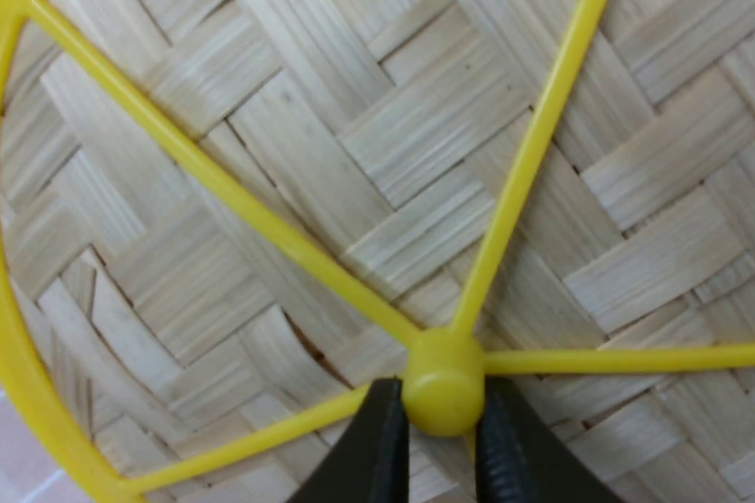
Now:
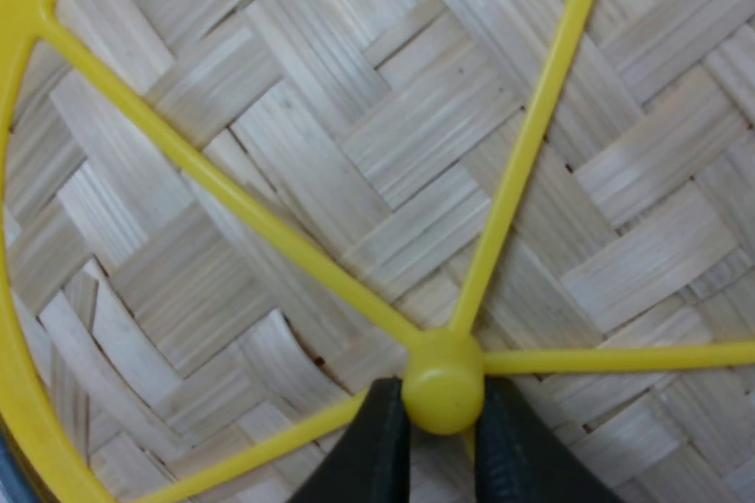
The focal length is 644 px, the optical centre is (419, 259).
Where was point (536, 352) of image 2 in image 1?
moved
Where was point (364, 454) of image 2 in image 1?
on the gripper
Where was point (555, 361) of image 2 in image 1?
moved
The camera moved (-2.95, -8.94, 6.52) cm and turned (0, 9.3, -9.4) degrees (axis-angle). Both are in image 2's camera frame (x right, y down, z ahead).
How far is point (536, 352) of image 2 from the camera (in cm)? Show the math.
In image 1: it moved, so can't triangulate
Estimated depth ≈ 12.5 cm
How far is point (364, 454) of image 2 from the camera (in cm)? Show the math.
In image 1: it moves with the camera, so can't triangulate
Estimated depth ≈ 8.7 cm
